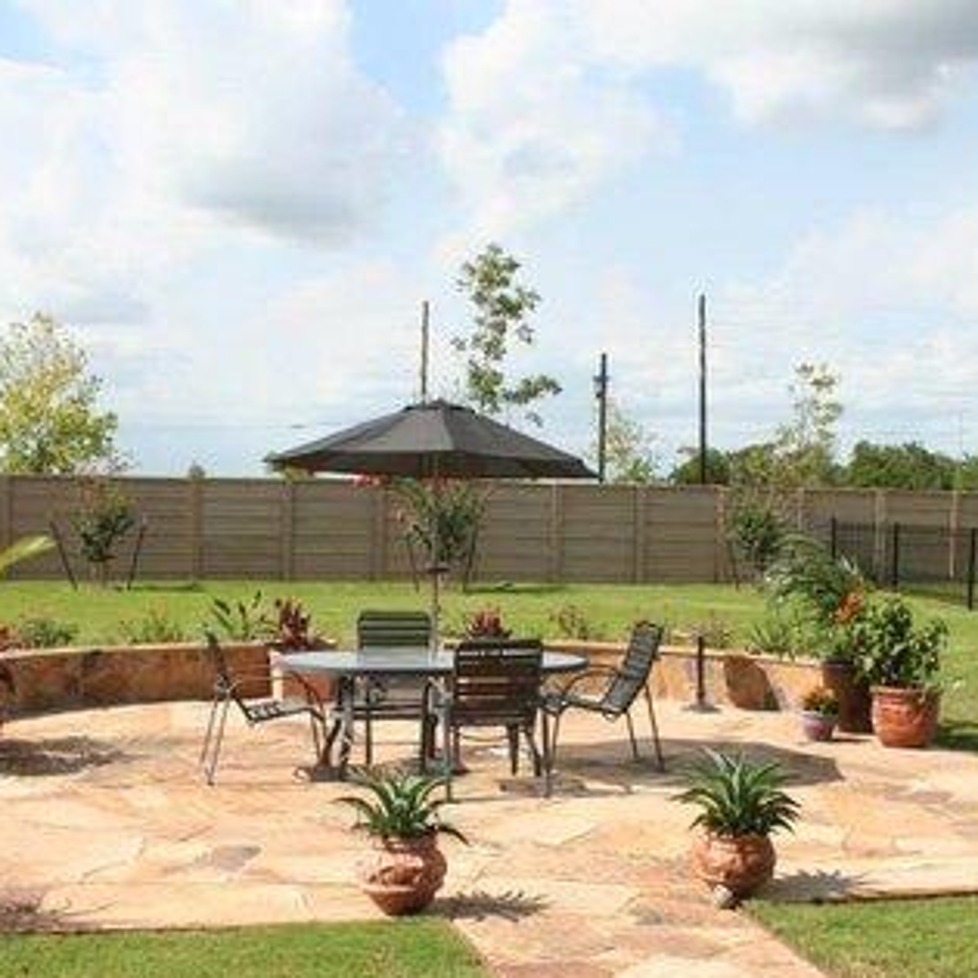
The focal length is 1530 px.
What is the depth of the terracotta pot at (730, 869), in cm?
584.4
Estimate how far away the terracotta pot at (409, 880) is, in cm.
559.4
